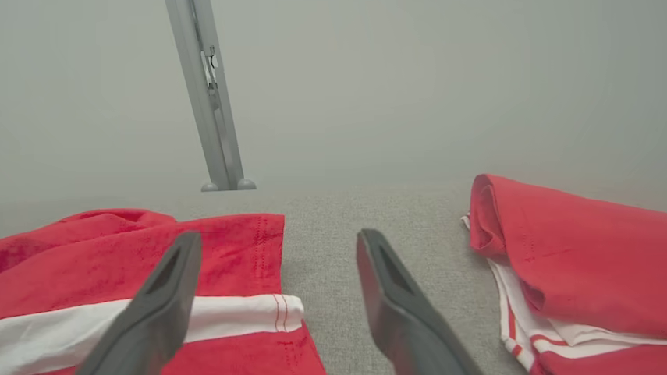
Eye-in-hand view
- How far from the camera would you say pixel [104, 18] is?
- Roughly 63.4 centimeters from the viewpoint.
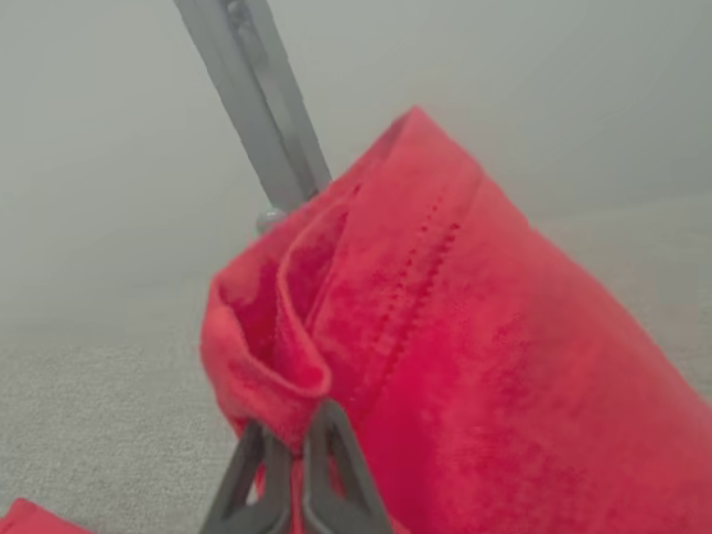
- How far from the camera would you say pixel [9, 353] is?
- Roughly 38.2 centimeters from the viewpoint.
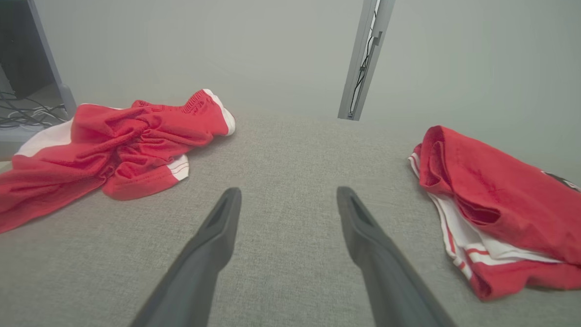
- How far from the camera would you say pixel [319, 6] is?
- Roughly 62.3 centimeters from the viewpoint.
